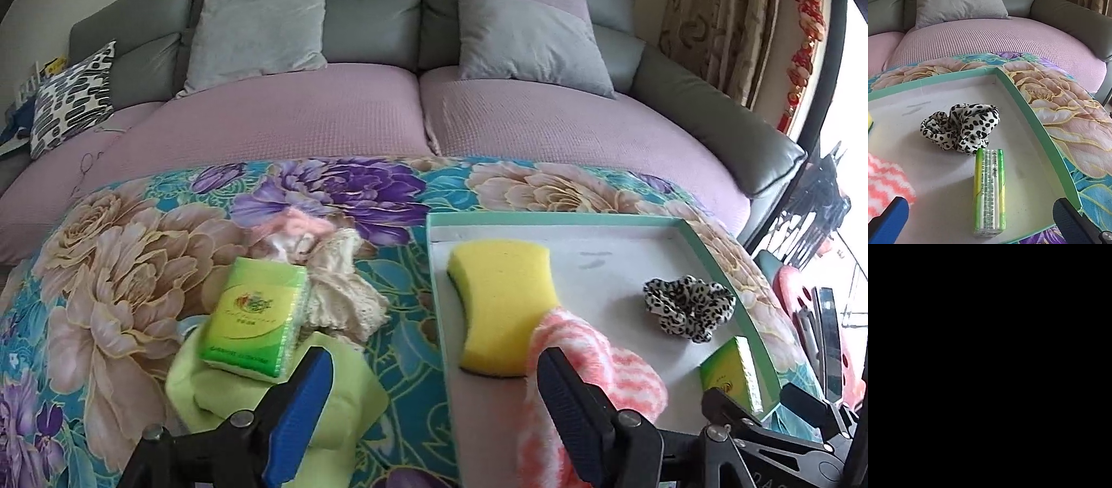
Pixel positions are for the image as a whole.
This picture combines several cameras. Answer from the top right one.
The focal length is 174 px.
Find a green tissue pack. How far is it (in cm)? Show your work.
Position in the image: (990, 190)
Opposite edges: (973, 193), (1004, 192)
Span in the image = sqrt((1004 - 973)^2 + (193 - 192)^2) = 31 px
True span: about 2.2 cm
Depth = focal length * true span / span in the image = 174 * 2.2 / 31 = 12.3 cm
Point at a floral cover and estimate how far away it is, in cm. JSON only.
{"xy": [1089, 140], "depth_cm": 18.6}
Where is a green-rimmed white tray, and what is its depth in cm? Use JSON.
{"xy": [1035, 121], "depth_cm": 19.0}
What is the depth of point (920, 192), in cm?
16.4
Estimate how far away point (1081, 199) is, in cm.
15.1
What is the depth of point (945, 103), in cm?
24.3
